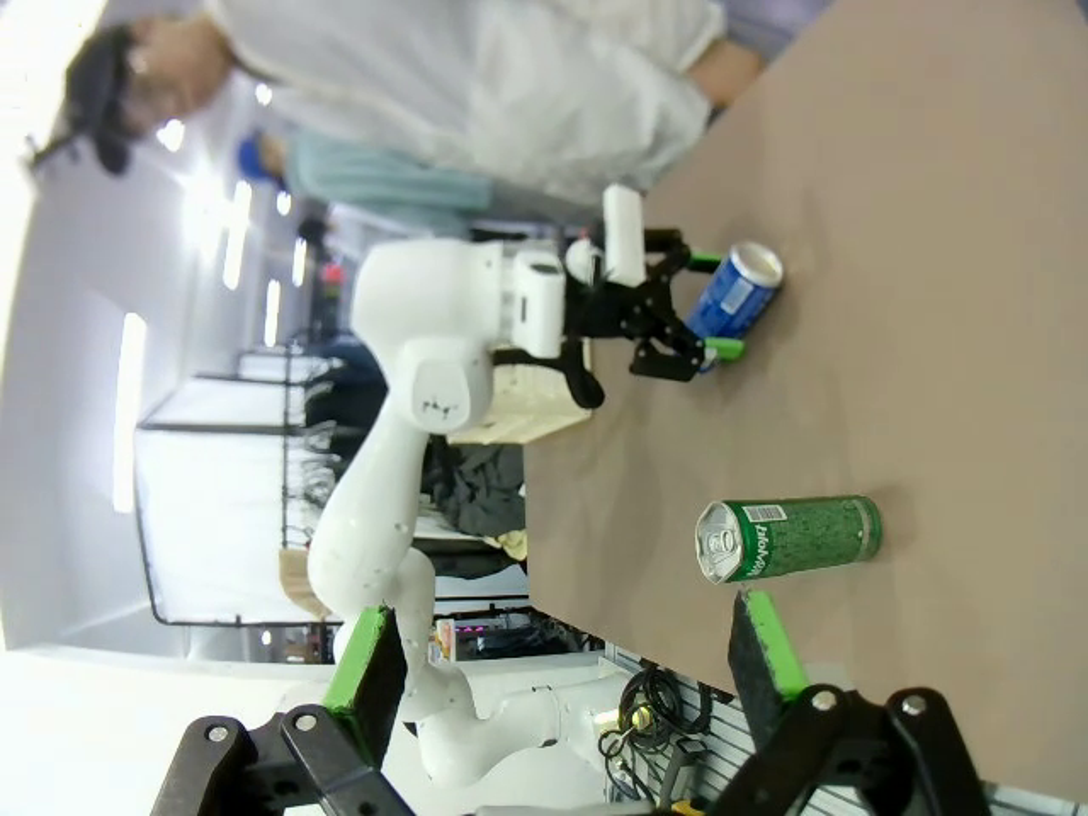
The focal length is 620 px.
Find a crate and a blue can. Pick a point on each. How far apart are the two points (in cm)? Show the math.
Crate: pixel (534, 407), depth ~ 89.8 cm
Blue can: pixel (745, 281), depth ~ 48.9 cm
Gap in the image plane ~ 20.8 cm
Depth gap = 89.8 - 48.9 = 40.9 cm
Straight-line distance = sqrt(gap in the image plane**2 + depth gap**2) = sqrt(20.8**2 + 40.9**2) = 45.9 cm
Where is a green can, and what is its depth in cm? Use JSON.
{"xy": [745, 539], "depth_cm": 35.1}
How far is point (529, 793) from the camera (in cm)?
135.0
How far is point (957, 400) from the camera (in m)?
0.329
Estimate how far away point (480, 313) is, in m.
0.503
